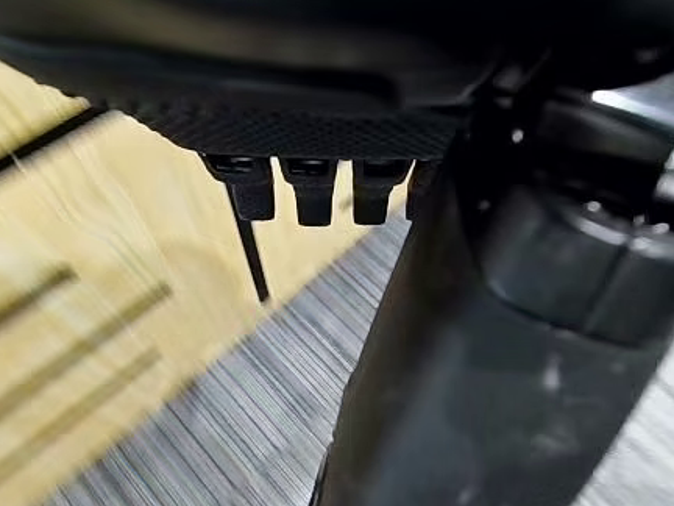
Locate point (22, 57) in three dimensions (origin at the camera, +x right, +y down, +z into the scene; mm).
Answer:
(-38, -24, 60)

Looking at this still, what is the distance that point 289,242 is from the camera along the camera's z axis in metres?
0.51

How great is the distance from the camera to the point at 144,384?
49.9 cm

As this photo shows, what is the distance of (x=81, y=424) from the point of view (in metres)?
0.45

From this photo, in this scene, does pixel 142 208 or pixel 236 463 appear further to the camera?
pixel 236 463

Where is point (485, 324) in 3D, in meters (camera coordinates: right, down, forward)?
(0.018, 0.009, 0.056)

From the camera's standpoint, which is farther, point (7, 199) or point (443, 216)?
point (7, 199)

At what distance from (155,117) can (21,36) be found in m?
0.02

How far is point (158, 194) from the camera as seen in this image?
0.977 feet

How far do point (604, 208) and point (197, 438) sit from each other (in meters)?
0.64

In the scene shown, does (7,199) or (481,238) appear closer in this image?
(481,238)

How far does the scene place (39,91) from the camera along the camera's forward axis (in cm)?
20.2

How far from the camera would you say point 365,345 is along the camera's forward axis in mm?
79

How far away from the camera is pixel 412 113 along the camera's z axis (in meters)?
0.07

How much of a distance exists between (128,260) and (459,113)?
0.984 feet

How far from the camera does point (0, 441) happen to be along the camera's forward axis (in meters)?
0.36

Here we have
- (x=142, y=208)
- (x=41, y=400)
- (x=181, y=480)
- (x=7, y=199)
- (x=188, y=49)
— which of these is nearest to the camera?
(x=188, y=49)

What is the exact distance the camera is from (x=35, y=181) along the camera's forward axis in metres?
0.23

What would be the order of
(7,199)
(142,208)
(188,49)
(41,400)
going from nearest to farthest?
(188,49), (7,199), (142,208), (41,400)

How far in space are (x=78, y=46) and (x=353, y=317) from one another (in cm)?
64.6

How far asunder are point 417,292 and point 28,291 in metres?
0.28

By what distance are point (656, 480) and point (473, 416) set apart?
708 mm

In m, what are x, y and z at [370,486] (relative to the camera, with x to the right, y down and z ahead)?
(0.006, 0.039, 0.078)
